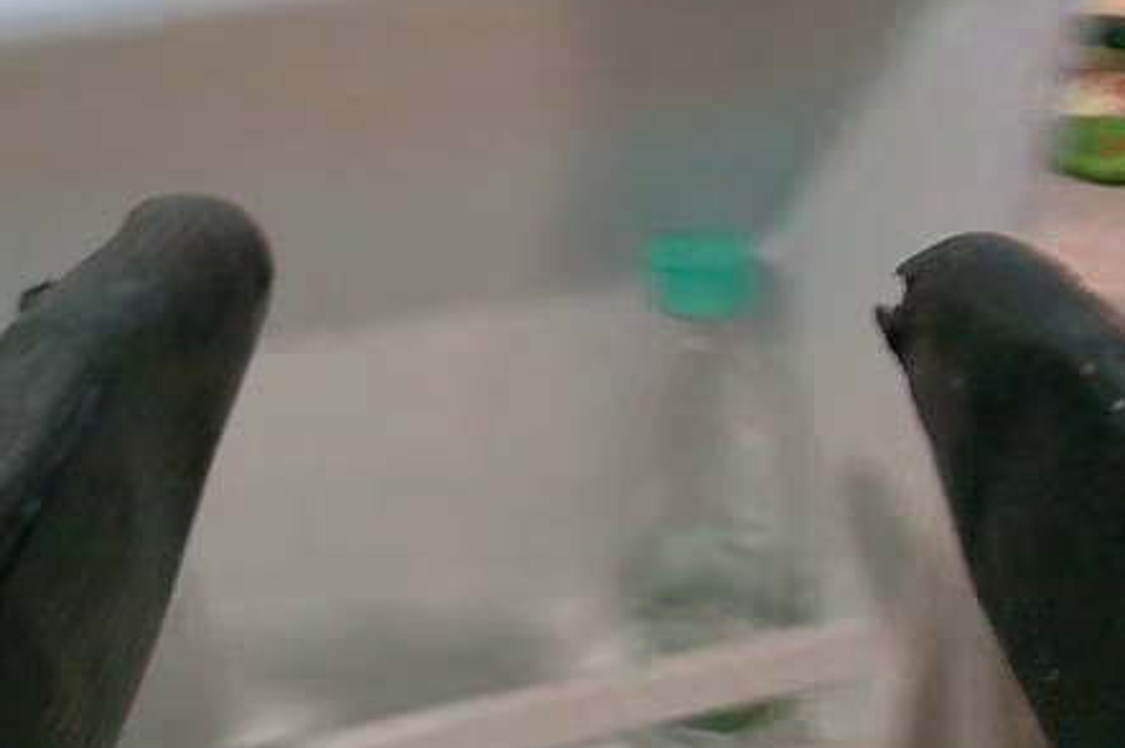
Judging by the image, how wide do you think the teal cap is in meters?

0.027 metres.

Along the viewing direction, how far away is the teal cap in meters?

0.272 metres.

